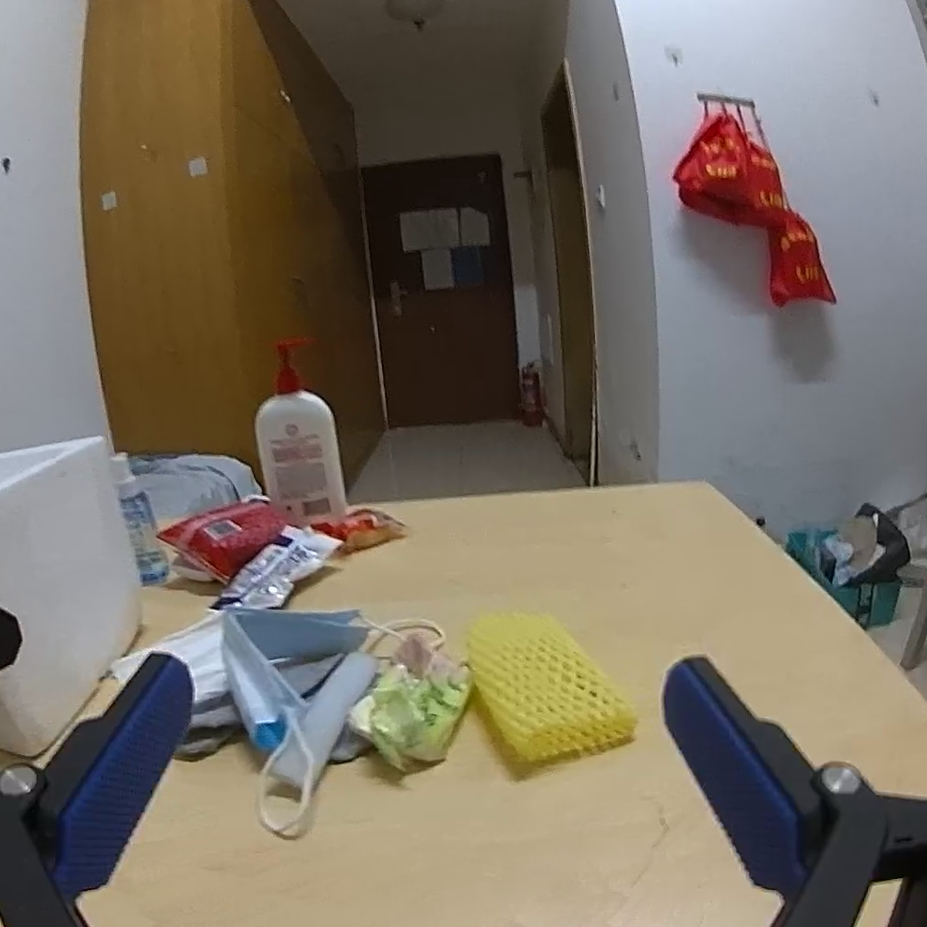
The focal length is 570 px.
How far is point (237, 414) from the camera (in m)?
1.80
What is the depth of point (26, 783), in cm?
6.1
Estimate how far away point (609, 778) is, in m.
0.25
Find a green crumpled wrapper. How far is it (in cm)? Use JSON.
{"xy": [416, 704], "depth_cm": 27.8}
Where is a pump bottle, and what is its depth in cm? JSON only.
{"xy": [301, 450], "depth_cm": 55.4}
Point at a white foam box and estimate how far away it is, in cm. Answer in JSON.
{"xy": [10, 570], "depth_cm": 27.1}
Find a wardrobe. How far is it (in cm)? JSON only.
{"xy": [204, 256], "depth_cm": 161.8}
